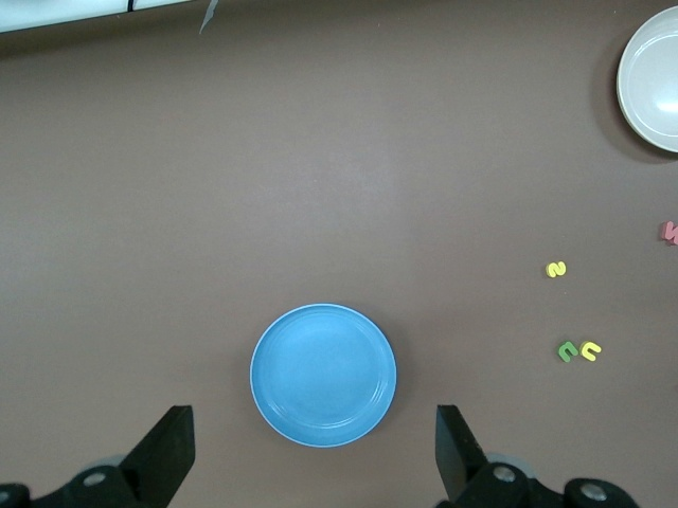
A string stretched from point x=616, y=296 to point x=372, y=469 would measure 424 mm.
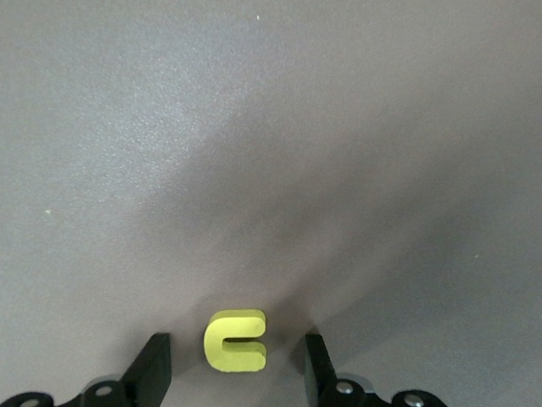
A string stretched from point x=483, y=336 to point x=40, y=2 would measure 213 mm.
